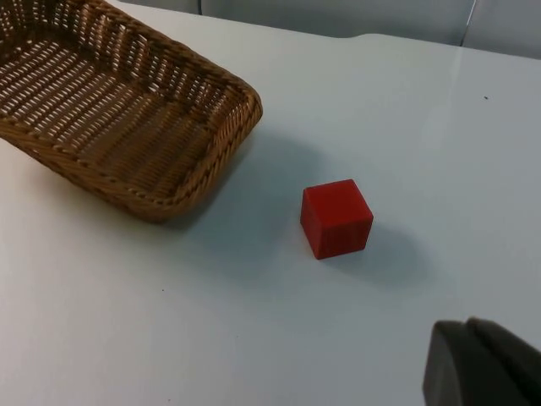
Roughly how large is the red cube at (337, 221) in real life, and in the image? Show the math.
True size ≈ 6.7 cm
Edges: (329, 184), (344, 253)
Size in pixels = √((344 − 329)² + (253 − 184)²) = 71 px
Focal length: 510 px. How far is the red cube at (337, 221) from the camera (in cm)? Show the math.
Depth = focal length × true size / size in pixels = 510 × 6.7 / 71 = 48.1 cm
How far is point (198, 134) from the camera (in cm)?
56.7
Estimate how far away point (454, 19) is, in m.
0.745
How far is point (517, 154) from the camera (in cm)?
58.8
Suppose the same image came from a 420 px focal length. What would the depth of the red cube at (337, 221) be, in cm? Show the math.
Depth = focal length × true size / size in pixels = 420 × 6.7 / 71 = 39.6 cm
